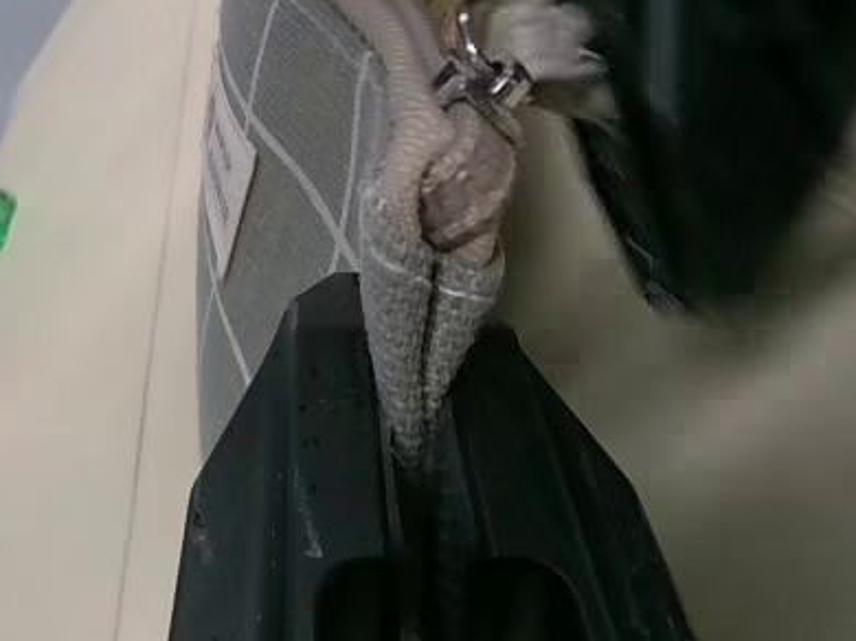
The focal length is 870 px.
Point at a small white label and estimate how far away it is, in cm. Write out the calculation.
Pixel: (227, 167)
Edge pixels: (218, 279), (233, 115)
Size in pixels = √((233 - 218)² + (279 - 115)²) = 165 px
True size ≈ 3.2 cm
Distance from the camera = focal length × true size / size in pixels = 870 × 3.2 / 165 = 16.9 cm
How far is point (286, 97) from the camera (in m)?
0.13
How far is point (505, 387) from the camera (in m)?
0.07
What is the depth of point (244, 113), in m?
0.15
